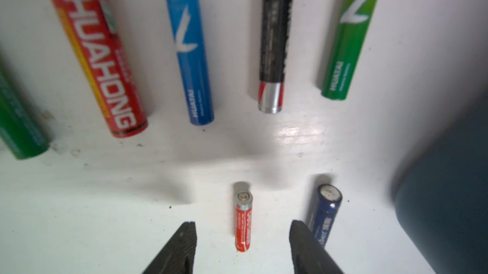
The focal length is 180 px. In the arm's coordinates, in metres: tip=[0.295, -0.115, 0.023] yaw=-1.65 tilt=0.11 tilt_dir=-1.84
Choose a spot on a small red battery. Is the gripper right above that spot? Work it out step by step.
Small red battery: pixel (243, 213)
Going straight down, the gripper lands at: (244, 214)
Error right in the image ≈ 0.000 m
Error up in the image ≈ 0.000 m
Image right, in the arm's axes = (cos(yaw), sin(yaw)) = (cos(-1.65), sin(-1.65)) = (-0.079, -0.997)
Image up, in the arm's axes = (-sin(yaw), cos(yaw)) = (0.997, -0.079)
Move = error right × image right + error up × image up = 0.000 × (-0.079, -0.997) + 0.000 × (0.997, -0.079) = (0.000, 0.000) m
Target = tip + move = (0.295, -0.115) + (0.000, 0.000) = (0.295, -0.115) m
Length of the move = √(0.000² + 0.000²) = 0.000 m
Lined up (within 0.02 m)? 0.000 < 0.02, so yes
